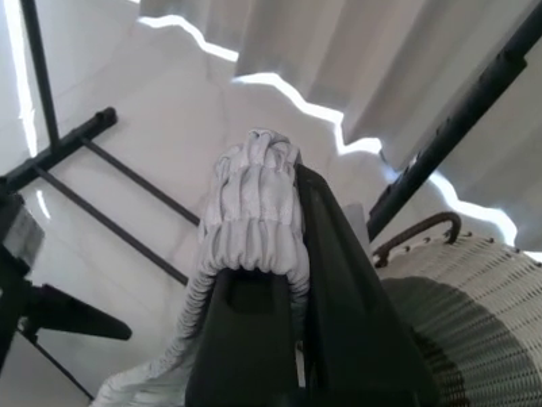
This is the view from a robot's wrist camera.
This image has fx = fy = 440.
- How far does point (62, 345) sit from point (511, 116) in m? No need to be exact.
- Roughly 1.16 m
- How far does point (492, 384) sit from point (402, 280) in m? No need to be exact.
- Roughly 0.27 m
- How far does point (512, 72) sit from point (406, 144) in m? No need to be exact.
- Roughly 0.87 m
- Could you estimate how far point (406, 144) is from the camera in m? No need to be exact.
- Roughly 1.29 m
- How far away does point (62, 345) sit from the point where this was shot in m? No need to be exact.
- Roughly 0.85 m
